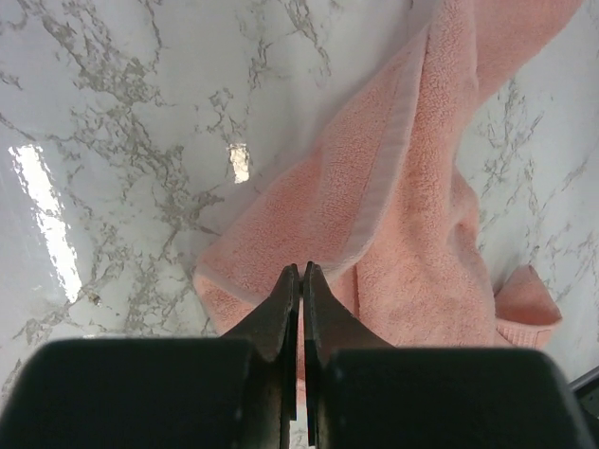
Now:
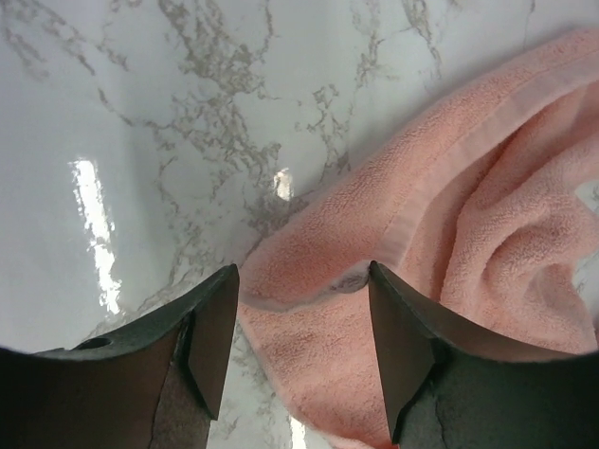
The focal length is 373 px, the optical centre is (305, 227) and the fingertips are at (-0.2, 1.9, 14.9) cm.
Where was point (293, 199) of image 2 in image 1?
[201, 194]
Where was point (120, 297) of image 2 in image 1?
[46, 296]
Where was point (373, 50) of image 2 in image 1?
[263, 54]
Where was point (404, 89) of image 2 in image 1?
[296, 87]
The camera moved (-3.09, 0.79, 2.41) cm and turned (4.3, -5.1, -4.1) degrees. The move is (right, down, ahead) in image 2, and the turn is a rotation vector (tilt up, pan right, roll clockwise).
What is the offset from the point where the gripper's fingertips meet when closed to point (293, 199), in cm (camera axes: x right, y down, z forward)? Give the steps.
Match in image 1: (201, 194)
Lens distortion: small
With the camera's turn undone = (201, 194) rotated by (-4.3, 5.1, 4.1) degrees = (238, 216)
Parallax in x = 238 - 293 = -55 px
Pixels from centre = 238 - 305 = -67 px
Depth = (focal length · move right - pixels from centre · move ahead) / parallax = (373 · (-3.09) - (-67) · 2.41) / (-55) = (-1152.57 - (-161.47)) / (-55) = -991.1 / (-55) = 18.0 cm
Right of the camera = (x - centre x) · depth / focal length = (293 - 305) · 18.0 / 373 = -0.6 cm
Down from the camera = (y - centre y) · depth / focal length = (199 - 227) · 18.0 / 373 = -1.4 cm
From the fingertips = (right, down, depth) - fingertips = (-0.6, -1.4, 18.0) - (-0.2, 1.9, 14.9) = (-0.4, -3.3, 3.1) cm
If I closed now, would that point be between the fingertips? no
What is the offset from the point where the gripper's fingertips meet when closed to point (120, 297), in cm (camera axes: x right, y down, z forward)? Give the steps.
Match in image 1: (46, 296)
Lens distortion: small
With the camera's turn undone = (46, 296) rotated by (-4.3, 5.1, 4.1) degrees = (84, 304)
Parallax in x = 84 - 120 = -36 px
Pixels from centre = 84 - 305 = -221 px
Depth = (focal length · move right - pixels from centre · move ahead) / parallax = (373 · (-3.09) - (-221) · 2.41) / (-36) = (-1152.57 - (-532.61)) / (-36) = -619.96 / (-36) = 17.2 cm
Right of the camera = (x - centre x) · depth / focal length = (120 - 305) · 17.2 / 373 = -8.5 cm
Down from the camera = (y - centre y) · depth / focal length = (297 - 227) · 17.2 / 373 = 3.2 cm
From the fingertips = (right, down, depth) - fingertips = (-8.5, 3.2, 17.2) - (-0.2, 1.9, 14.9) = (-8.3, 1.3, 2.3) cm
If I closed now, would that point be between the fingertips? no
